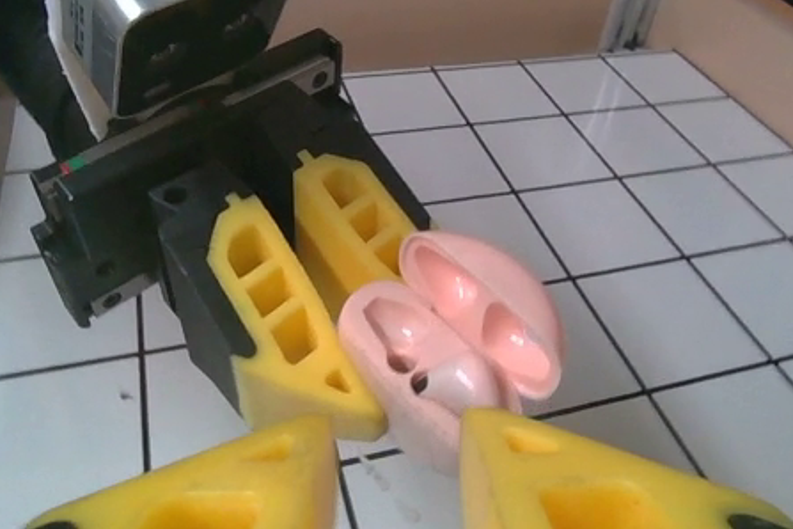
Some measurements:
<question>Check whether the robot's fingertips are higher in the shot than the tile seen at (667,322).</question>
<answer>No.</answer>
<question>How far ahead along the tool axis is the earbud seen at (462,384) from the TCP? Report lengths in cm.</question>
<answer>Around 4.5 cm forward.</answer>
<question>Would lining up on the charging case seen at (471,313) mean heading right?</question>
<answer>yes</answer>
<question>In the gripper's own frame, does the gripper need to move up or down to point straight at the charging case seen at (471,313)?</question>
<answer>The gripper should go down.</answer>
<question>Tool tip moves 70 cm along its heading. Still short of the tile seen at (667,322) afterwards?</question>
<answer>no</answer>
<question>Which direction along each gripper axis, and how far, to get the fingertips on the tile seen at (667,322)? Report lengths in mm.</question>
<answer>It's 197 mm right, 228 mm down and 327 mm forward.</answer>
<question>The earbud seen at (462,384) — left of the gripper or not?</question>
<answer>no</answer>
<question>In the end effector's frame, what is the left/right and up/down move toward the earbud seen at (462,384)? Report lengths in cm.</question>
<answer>Go 1.5 cm right and 3.0 cm down.</answer>
